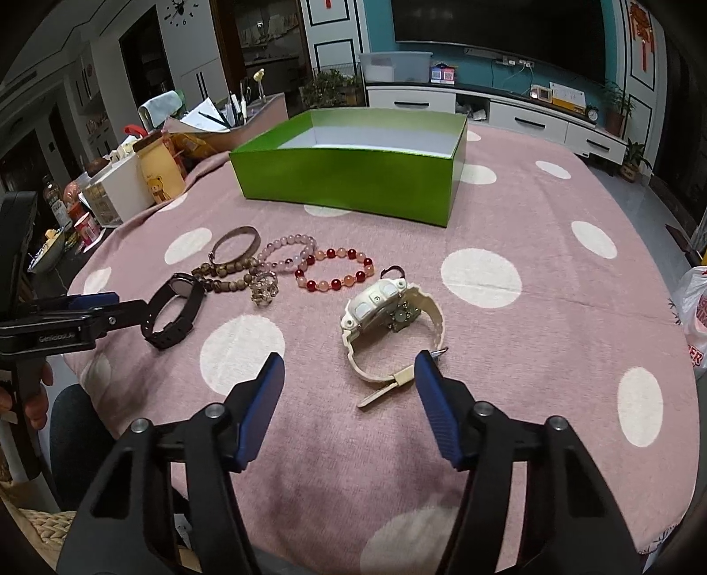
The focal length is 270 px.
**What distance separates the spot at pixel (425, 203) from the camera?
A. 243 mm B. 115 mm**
A

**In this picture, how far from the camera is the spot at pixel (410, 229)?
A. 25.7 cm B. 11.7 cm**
A

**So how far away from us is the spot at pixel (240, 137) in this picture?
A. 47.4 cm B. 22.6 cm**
A

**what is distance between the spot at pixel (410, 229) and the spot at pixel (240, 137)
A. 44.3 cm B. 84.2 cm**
A

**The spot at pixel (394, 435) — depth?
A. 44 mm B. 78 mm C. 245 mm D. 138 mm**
D

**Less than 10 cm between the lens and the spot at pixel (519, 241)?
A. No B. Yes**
A

